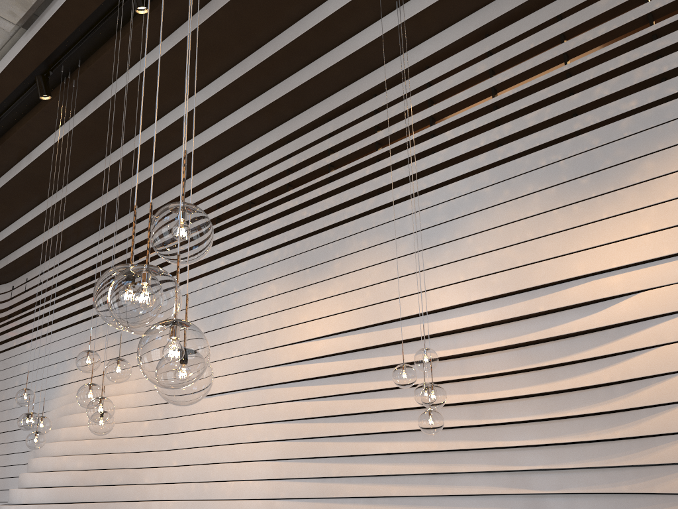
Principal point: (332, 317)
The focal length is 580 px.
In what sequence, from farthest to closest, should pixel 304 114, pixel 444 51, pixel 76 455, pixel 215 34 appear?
pixel 76 455 > pixel 304 114 > pixel 215 34 > pixel 444 51

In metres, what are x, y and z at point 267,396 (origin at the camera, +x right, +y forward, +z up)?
(-0.65, 5.79, -0.78)

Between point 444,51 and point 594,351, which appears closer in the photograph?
point 594,351

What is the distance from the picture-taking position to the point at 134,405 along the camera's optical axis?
708cm

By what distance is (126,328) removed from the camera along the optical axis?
4.40ft

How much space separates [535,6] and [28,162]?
649cm

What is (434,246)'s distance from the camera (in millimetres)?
4833

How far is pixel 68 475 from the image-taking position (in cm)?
678

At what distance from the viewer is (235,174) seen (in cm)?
696

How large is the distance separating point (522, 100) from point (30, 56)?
16.4 feet

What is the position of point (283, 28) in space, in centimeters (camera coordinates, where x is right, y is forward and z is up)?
(-47, 559, 277)

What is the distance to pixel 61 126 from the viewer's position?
7253 mm

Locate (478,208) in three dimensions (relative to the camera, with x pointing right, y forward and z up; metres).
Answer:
(1.16, 4.62, 0.86)

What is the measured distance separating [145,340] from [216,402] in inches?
198

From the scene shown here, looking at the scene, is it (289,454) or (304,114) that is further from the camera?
(304,114)

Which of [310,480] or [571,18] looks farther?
[310,480]

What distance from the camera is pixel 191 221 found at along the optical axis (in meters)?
1.50

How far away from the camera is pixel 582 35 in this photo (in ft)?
14.4

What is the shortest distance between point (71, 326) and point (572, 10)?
25.1 ft

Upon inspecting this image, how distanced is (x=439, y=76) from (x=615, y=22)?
1.48 meters

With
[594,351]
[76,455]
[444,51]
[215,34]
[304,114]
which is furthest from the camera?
[76,455]

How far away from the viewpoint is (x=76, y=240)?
9299mm

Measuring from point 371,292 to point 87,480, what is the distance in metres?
4.12
